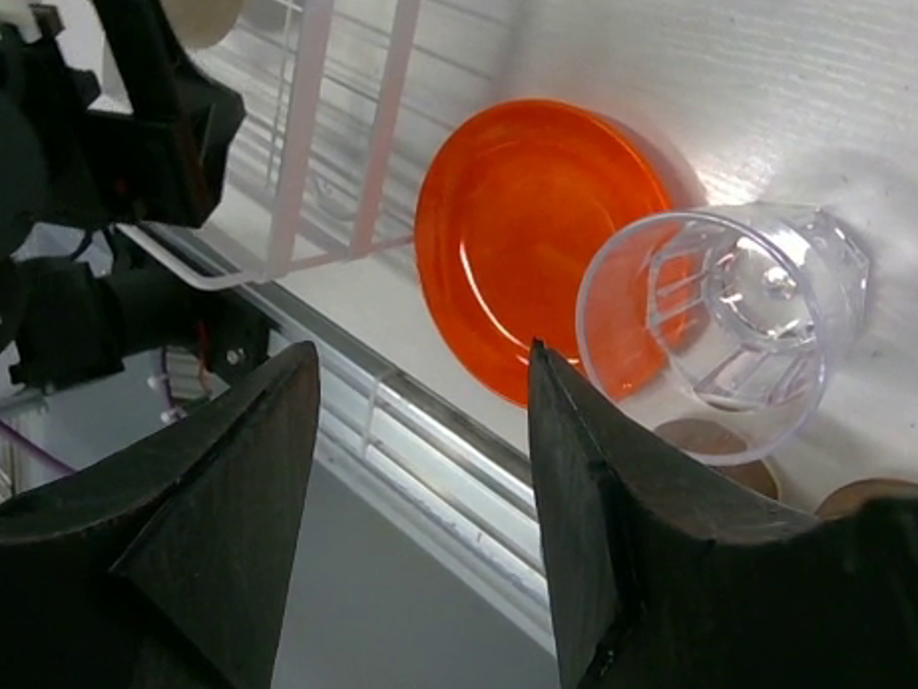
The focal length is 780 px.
1. Which side of the orange-red plate seen at (536, 180) are the gripper jaws on in the image, right or left?
1: right
2: left
2
2. Would the gripper's fingertips be short of the orange-red plate seen at (536, 180) after a 9.2 cm push forward?
1: Yes
2: No
1
